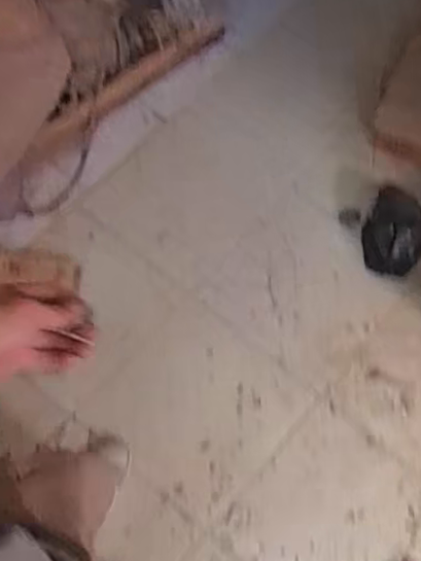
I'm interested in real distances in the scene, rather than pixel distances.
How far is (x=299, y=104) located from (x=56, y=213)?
67.4 cm

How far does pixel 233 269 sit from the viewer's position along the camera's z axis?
1616 mm

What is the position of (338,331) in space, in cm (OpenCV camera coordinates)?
(30.4, 12.5, 152.7)

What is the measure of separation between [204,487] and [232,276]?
52.5 cm

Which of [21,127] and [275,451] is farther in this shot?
[21,127]

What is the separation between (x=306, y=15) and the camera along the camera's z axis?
5.842 ft

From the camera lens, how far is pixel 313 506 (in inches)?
52.28

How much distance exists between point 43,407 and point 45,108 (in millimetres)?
702

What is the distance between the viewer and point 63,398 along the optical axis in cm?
142.7

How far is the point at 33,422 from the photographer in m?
1.40

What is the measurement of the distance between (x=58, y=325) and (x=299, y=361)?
965 mm

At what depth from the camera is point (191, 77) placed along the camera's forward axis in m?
1.79

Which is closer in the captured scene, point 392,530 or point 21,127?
point 392,530

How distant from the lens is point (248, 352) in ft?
4.93

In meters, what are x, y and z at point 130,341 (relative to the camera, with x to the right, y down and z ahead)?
(-0.185, 0.146, 1.520)

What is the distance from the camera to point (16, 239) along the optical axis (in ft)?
5.30

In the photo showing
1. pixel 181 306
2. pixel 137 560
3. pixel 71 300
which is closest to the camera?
pixel 71 300

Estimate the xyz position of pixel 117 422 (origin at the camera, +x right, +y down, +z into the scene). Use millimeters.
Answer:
(-203, 314, 1408)

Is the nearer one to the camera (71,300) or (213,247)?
(71,300)

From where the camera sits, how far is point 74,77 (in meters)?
1.67

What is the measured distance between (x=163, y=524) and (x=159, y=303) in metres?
0.52

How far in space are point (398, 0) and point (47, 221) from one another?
991mm

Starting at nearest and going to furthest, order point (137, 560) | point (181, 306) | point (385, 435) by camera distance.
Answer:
point (137, 560), point (385, 435), point (181, 306)
